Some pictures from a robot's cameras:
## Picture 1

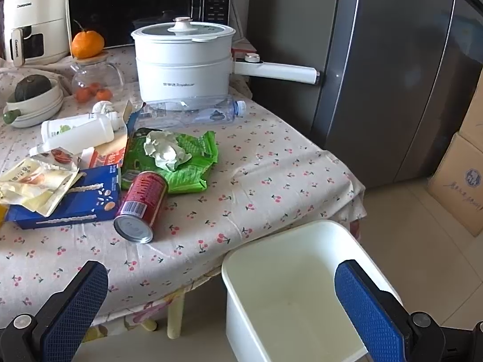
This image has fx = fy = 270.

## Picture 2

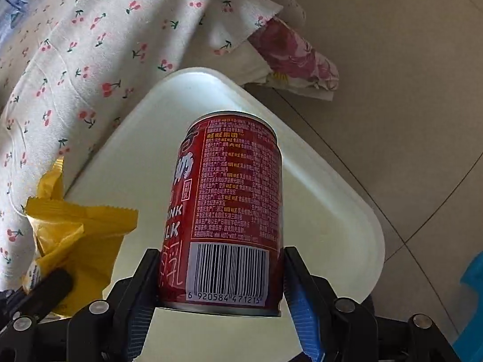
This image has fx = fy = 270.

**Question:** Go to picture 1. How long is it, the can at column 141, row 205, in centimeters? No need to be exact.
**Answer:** 9

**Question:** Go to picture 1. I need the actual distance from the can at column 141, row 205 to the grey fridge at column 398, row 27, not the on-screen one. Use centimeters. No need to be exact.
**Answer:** 67

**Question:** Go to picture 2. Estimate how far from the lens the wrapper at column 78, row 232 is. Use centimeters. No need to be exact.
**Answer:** 14

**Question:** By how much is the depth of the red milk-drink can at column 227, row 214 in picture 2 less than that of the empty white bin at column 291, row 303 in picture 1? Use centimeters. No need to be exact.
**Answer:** 42

